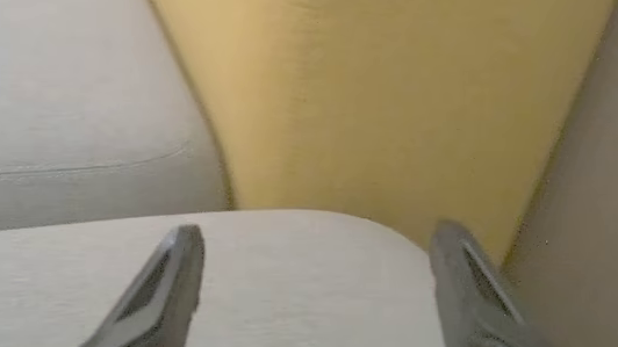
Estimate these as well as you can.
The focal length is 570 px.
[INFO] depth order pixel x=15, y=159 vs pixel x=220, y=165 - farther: Pixel x=220, y=165.
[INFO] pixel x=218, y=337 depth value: 10.7 inches.
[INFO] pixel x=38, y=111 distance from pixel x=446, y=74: 13.4 inches.
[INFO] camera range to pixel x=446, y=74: 19.1 inches.
